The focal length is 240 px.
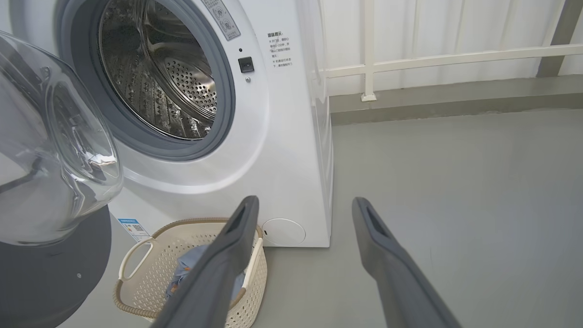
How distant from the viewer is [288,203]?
49.8cm

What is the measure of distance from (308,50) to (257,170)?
0.226 metres

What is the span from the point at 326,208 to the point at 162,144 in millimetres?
372

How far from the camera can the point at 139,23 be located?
0.542m

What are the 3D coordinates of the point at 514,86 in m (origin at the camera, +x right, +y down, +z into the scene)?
(0.997, -0.348, 1.005)

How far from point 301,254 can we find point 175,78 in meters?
0.565

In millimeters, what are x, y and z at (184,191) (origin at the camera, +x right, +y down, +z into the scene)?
(-237, 61, 534)

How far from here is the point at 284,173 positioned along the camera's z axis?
45.2 cm

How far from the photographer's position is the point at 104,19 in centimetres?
43.2

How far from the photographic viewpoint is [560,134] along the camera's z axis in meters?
0.765

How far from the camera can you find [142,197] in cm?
56.6

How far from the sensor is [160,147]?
1.644 feet

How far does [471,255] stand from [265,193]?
1.522 ft

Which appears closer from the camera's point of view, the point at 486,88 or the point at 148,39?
the point at 148,39

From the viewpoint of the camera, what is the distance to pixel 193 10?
333mm

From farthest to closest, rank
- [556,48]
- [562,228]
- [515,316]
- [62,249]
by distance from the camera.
1. [556,48]
2. [562,228]
3. [515,316]
4. [62,249]

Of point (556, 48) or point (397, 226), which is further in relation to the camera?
point (556, 48)
